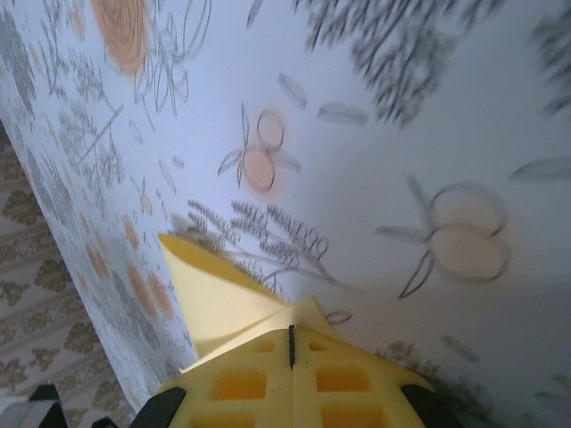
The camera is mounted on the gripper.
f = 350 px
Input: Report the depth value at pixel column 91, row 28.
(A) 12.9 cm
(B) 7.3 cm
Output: A
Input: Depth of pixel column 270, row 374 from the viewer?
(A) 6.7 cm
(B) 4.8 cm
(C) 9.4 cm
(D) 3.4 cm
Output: A
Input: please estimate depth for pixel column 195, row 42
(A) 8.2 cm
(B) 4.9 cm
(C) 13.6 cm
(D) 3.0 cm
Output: A
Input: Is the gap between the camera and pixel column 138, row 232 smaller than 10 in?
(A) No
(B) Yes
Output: B
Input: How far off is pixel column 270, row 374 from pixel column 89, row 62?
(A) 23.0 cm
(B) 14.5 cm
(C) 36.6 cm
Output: B
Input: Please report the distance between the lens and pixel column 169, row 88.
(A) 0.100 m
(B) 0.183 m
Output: A
